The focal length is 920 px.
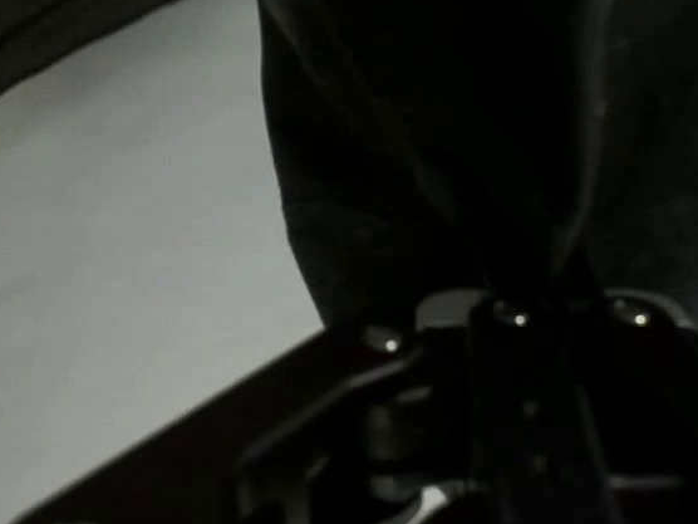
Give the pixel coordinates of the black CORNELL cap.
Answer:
(542, 15)

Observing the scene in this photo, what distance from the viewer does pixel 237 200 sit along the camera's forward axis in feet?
3.818

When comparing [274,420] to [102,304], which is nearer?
[274,420]

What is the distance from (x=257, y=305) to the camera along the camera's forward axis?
1080 millimetres

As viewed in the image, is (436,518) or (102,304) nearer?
(436,518)

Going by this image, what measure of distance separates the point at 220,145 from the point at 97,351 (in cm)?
31.7

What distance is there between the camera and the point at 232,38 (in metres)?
1.286

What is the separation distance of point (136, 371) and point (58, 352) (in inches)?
6.80

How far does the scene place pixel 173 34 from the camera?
4.539ft

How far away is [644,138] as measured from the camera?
176 mm

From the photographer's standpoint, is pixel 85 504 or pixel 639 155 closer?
pixel 85 504

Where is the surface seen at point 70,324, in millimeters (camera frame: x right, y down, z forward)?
(-384, 85, 1284)

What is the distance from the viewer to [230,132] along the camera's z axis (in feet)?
3.998

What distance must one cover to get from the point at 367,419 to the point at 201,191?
1.121 metres

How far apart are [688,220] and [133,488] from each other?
0.127m

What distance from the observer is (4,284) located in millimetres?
1421

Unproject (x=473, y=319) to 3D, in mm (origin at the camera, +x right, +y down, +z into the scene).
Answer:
(17, 8, 129)

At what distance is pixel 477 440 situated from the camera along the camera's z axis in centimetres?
9.6
